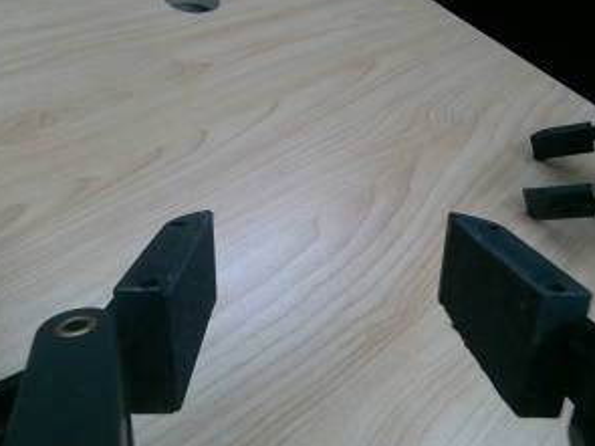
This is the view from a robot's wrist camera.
The camera sees the spot at pixel 575,241 at a depth of 303 millimeters.
The camera sees the spot at pixel 218,97 at a depth of 312 millimeters.
The camera sees the spot at pixel 178,436 at a depth of 182 millimeters.
The camera sees the spot at pixel 333,132 at a depth of 316 millimeters.
